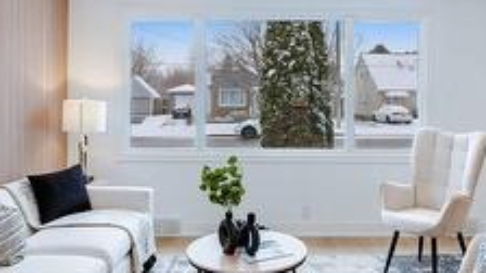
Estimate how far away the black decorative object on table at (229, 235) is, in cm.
286.7
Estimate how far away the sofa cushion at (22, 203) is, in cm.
345.7
